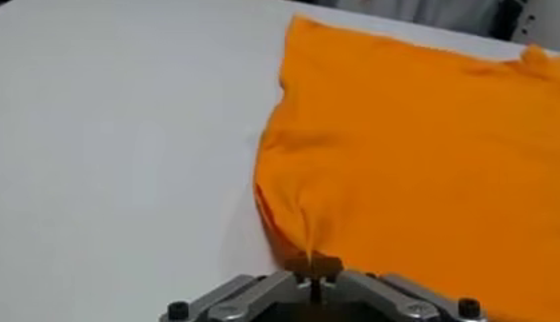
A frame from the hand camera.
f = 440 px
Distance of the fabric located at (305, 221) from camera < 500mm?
Yes.
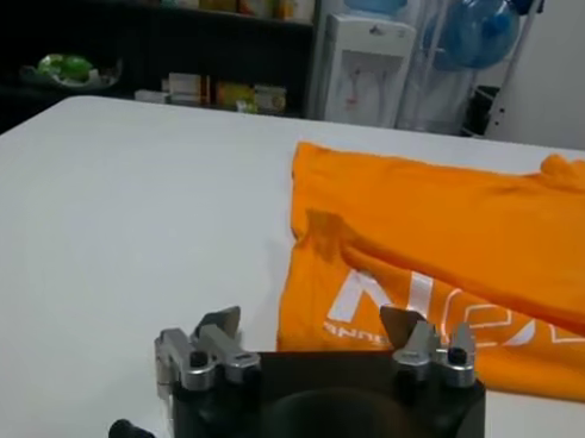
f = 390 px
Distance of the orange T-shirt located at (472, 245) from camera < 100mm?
No.
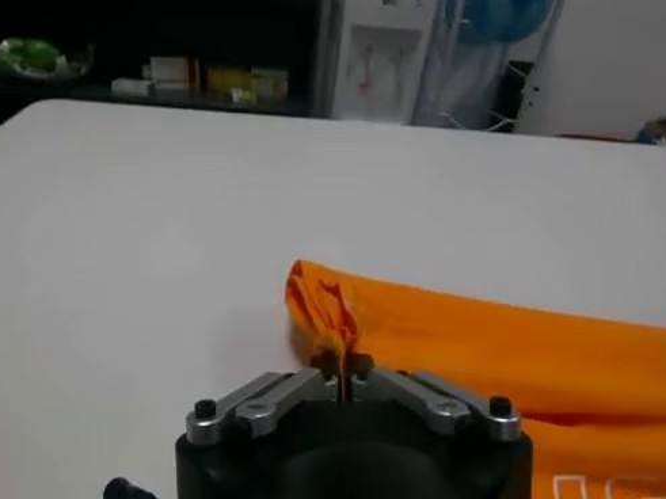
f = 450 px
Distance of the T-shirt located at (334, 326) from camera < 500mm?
Yes.
